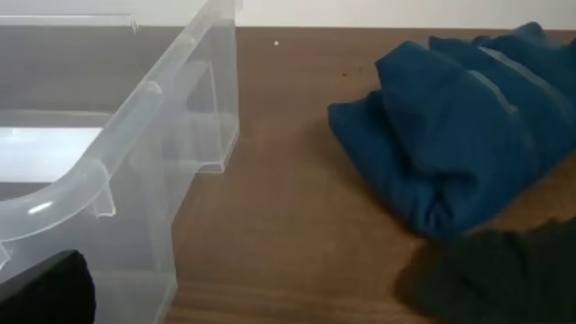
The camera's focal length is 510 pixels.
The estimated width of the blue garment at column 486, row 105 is 11.3 centimetres.
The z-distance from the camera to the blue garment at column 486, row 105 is 30.5 centimetres.
